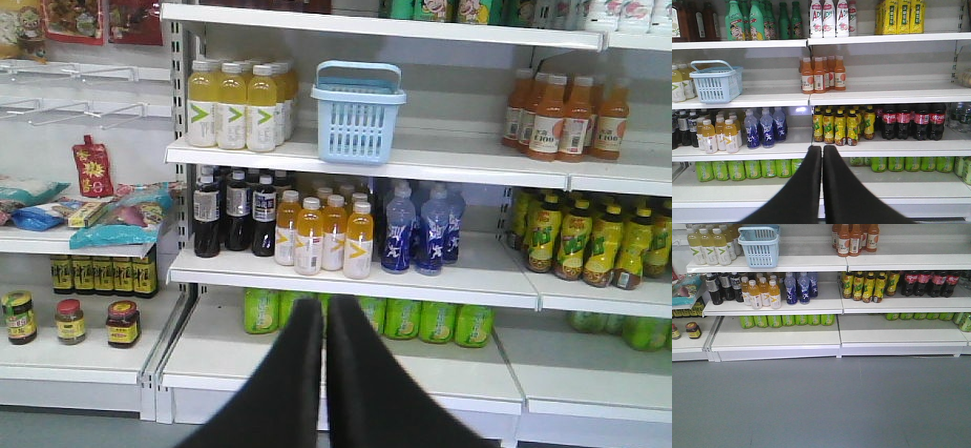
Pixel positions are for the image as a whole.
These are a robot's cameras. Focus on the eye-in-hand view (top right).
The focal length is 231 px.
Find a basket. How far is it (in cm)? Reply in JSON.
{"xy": [716, 83], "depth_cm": 111.0}
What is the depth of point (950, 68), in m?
1.218
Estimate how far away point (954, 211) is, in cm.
128.4
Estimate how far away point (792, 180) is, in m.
0.082
